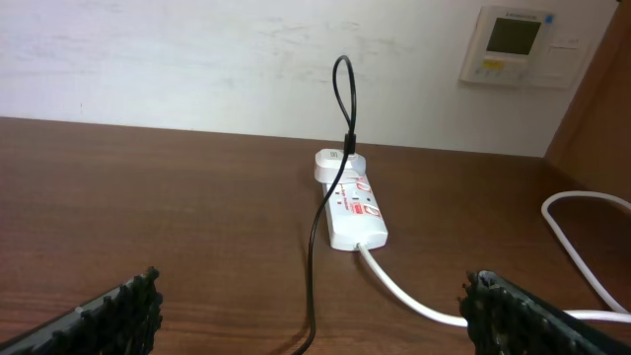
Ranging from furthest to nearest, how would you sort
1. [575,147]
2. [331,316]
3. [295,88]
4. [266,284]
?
[575,147] > [295,88] > [266,284] > [331,316]

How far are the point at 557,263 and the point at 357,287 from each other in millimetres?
259

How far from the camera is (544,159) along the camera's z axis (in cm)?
67.5

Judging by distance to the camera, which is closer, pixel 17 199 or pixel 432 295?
pixel 432 295

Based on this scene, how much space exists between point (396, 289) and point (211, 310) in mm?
168

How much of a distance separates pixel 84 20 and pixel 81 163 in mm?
234

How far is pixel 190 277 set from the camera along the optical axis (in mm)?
305

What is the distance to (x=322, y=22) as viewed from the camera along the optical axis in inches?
20.72

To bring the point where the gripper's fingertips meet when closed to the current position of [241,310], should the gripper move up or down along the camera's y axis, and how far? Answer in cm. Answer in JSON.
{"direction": "down", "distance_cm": 8.2}

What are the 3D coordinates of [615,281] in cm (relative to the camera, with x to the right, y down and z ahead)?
(34.7, 12.0, 36.4)

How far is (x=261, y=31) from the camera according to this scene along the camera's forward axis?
1.732ft

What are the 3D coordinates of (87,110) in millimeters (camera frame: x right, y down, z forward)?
(-410, -120, 578)

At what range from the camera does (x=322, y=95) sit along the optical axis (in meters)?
0.588

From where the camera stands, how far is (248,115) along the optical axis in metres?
0.600

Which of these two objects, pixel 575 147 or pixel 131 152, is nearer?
pixel 131 152

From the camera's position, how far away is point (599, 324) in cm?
30.5

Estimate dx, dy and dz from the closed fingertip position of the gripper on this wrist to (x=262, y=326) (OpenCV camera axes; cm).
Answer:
(-4.2, 9.2, 17.4)

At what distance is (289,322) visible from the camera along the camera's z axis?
27.5 centimetres

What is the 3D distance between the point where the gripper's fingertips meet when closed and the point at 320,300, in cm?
22.0

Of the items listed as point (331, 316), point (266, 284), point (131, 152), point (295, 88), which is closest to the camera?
point (331, 316)

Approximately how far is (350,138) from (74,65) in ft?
1.598

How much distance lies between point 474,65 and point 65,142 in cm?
70.5

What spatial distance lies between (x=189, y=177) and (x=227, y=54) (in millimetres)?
226

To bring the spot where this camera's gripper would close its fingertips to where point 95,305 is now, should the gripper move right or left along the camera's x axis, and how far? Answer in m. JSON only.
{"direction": "left", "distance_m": 0.049}

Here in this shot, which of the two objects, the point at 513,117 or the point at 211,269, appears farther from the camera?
the point at 513,117

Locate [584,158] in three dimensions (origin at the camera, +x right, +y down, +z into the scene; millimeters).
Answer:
(513, -35, 599)

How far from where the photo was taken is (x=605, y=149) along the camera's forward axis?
1.830ft
